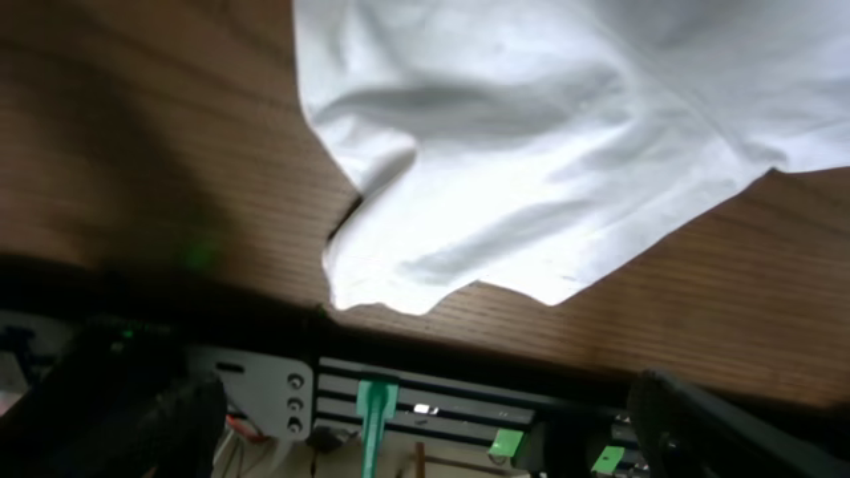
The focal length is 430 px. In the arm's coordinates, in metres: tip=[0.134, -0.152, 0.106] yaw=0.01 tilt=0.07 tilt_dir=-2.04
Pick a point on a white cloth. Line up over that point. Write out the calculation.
White cloth: pixel (538, 126)
Where the gripper would land: (435, 189)
Offset right in the picture ~ 0.042 m
Offset up in the picture ~ 0.029 m
Picture right, in the arm's axes = (cos(yaw), sin(yaw)) = (cos(0.01), sin(0.01)) = (1.000, 0.010)
Picture up, in the arm's axes = (-sin(yaw), cos(yaw)) = (-0.010, 1.000)
Move = offset right * picture right + offset up * picture up = 0.042 * (1.000, 0.010) + 0.029 * (-0.010, 1.000) = (0.042, 0.029) m
Target = tip + move = (0.134, -0.152) + (0.042, 0.029) = (0.176, -0.123) m
Length of the move = sqrt(0.042**2 + 0.029**2) = 0.051 m
Already lined up (within 0.02 m)? 0.051 >= 0.02, so no
